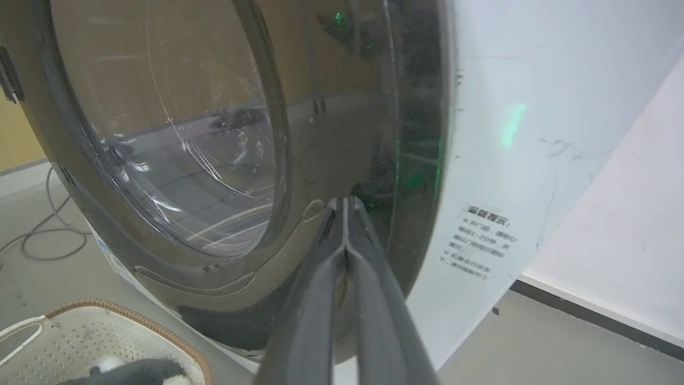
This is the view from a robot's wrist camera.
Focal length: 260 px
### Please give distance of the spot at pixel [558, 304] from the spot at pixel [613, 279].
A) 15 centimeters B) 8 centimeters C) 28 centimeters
A)

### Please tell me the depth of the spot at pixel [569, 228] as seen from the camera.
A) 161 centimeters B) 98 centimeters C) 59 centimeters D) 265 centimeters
C)

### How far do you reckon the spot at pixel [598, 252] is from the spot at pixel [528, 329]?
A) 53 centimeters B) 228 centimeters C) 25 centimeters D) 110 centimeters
C)

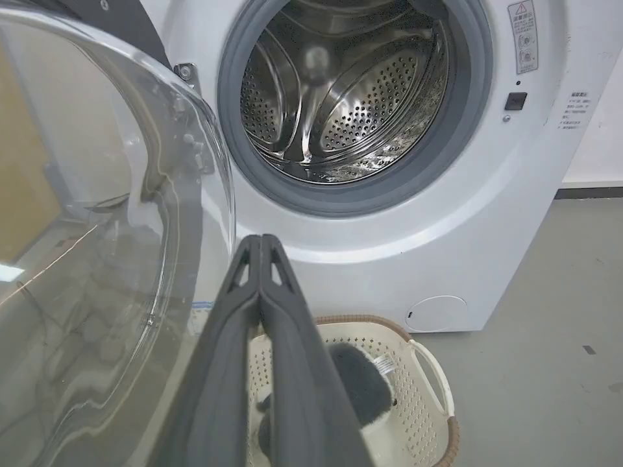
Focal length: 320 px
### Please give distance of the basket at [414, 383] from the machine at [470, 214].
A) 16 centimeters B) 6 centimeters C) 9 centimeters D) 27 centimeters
D)

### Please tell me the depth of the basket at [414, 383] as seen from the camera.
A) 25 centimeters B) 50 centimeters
B)

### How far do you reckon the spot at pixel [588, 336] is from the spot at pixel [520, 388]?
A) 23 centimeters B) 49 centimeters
A)

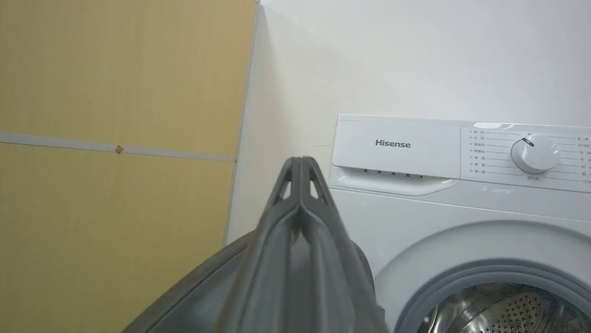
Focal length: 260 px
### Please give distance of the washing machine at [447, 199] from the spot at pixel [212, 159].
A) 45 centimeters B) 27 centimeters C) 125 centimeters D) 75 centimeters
D)

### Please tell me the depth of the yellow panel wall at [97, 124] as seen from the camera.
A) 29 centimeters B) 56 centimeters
B)

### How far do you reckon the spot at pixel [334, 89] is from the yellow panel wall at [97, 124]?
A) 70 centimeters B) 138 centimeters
A)

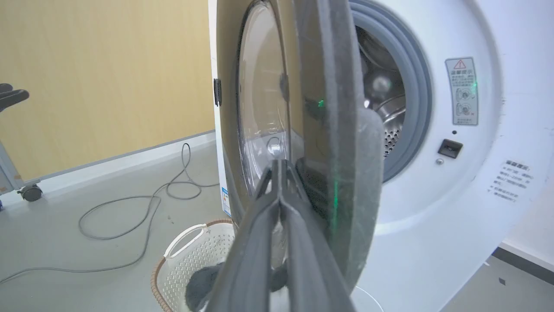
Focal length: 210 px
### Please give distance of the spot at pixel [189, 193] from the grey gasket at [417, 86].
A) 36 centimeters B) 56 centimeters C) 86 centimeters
C)

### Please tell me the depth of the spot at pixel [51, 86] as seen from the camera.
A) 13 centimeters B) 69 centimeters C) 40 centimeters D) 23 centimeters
B)

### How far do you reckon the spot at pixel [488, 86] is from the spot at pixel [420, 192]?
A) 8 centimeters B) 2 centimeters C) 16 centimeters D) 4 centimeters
C)

